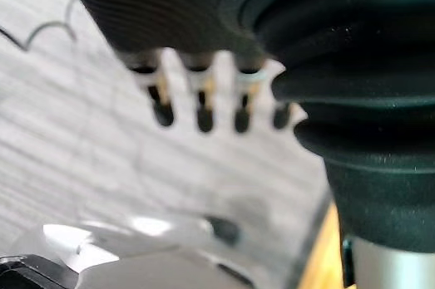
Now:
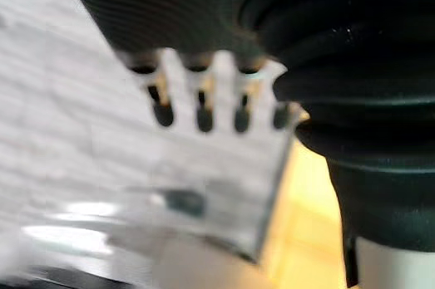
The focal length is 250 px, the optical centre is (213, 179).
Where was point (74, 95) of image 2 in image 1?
[136, 117]
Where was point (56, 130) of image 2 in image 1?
[115, 147]
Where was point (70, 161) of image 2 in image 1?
[123, 176]
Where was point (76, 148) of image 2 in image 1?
[130, 164]
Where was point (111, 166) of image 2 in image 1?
[158, 185]
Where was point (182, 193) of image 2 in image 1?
[218, 220]
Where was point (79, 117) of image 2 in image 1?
[137, 137]
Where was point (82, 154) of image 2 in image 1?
[134, 170]
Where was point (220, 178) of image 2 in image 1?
[258, 211]
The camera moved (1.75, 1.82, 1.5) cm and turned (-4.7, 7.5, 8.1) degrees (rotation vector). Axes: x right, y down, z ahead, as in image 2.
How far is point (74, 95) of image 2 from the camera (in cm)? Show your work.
Same point in image 1: (136, 117)
Lens distortion: small
With the camera's turn undone = (136, 117) rotated by (4.7, -7.5, -8.1) degrees = (86, 106)
Disparity in x = 86 − 74 = 12 px
Pixels from centre = 86 − 213 = -127 px
Depth = (focal length × move right − pixels from centre × move ahead) / disparity = (250 × 1.75 − (-127) × 1.5) / 12 = (437.5 − (-190.5)) / 12 = 628 / 12 = 52.3 cm
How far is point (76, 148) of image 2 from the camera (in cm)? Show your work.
Same point in image 1: (130, 164)
Lens distortion: small
With the camera's turn undone = (130, 164) rotated by (4.7, -7.5, -8.1) degrees = (88, 157)
Disparity in x = 88 − 76 = 12 px
Pixels from centre = 88 − 213 = -125 px
Depth = (focal length × move right − pixels from centre × move ahead) / disparity = (250 × 1.75 − (-125) × 1.5) / 12 = (437.5 − (-187.5)) / 12 = 625 / 12 = 52.1 cm
